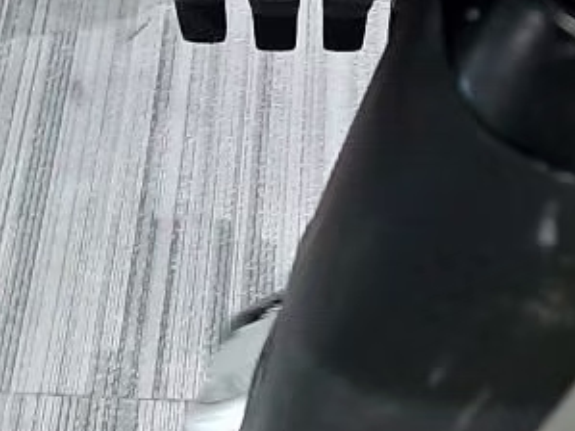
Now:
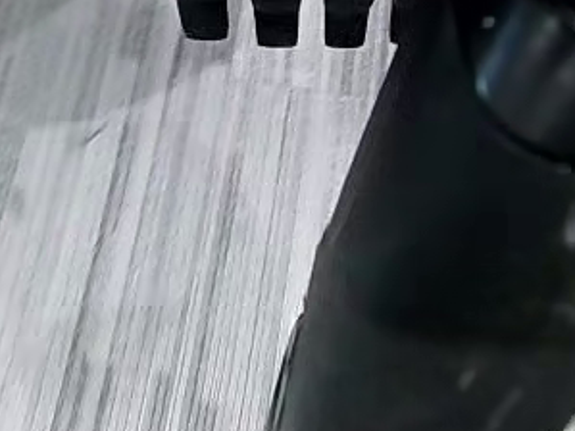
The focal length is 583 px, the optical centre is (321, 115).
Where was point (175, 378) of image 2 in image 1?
[236, 223]
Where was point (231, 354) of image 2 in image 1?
[283, 199]
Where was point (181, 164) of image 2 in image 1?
[222, 47]
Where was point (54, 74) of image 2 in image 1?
out of view
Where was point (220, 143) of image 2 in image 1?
hidden
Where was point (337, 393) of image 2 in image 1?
on the gripper
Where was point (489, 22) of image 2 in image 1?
on the gripper
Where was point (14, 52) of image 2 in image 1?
out of view
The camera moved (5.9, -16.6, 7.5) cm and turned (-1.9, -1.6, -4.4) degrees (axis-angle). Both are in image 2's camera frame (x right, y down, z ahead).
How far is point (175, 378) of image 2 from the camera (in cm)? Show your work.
Same point in image 1: (236, 223)
Lens distortion: small
Corrected for the turn = (236, 223) rotated by (1.9, 1.6, 4.4) degrees = (246, 197)
Parallax in y = 197 - 378 = -181 px
Pixels from centre = 197 - 115 = 82 px
Depth = (focal length * move down - pixels from centre * move ahead) / parallax = (583 * (-16.6) - 82 * 7.5) / (-181) = (-9677.8 - 615) / (-181) = -10292.8 / (-181) = 56.9 cm
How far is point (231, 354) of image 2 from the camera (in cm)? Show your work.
Same point in image 1: (283, 199)
Lens distortion: small
Corrected for the turn = (283, 199) rotated by (1.9, 1.6, 4.4) degrees = (294, 177)
Parallax in y = 177 - 354 = -177 px
Pixels from centre = 177 - 115 = 62 px
Depth = (focal length * move down - pixels from centre * move ahead) / parallax = (583 * (-16.6) - 62 * 7.5) / (-177) = (-9677.8 - 465) / (-177) = -10142.8 / (-177) = 57.3 cm
